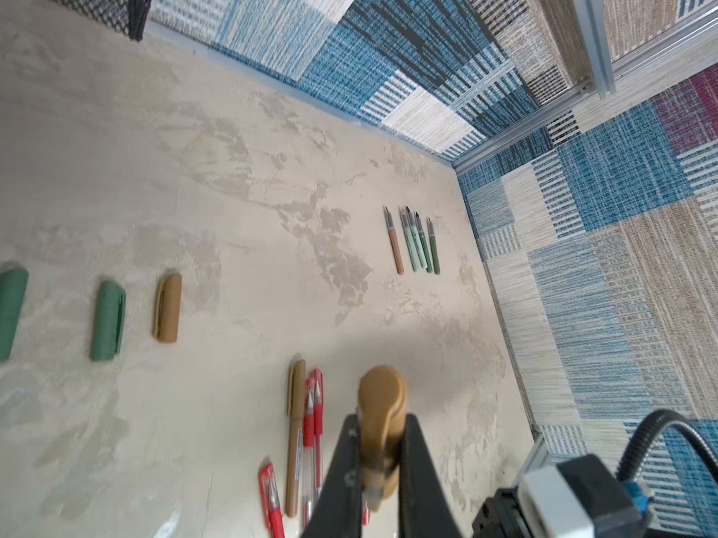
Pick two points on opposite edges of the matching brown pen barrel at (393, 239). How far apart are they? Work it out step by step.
Physical size ≈ 12.3 cm
Opposite edges: (386, 207), (401, 274)
Size in the image = sqrt((401 - 386)^2 + (274 - 207)^2) = 69 px
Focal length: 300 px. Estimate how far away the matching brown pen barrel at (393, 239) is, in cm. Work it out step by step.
Distance = focal length * physical size / size in the image = 300 * 12.3 / 69 = 53.5 cm
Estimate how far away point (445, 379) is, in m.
0.55
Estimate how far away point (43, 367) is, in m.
0.21
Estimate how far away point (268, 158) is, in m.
0.41
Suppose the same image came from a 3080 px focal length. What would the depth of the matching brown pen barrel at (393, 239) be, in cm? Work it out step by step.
Distance = focal length * physical size / size in the image = 3080 * 12.3 / 69 = 549.0 cm
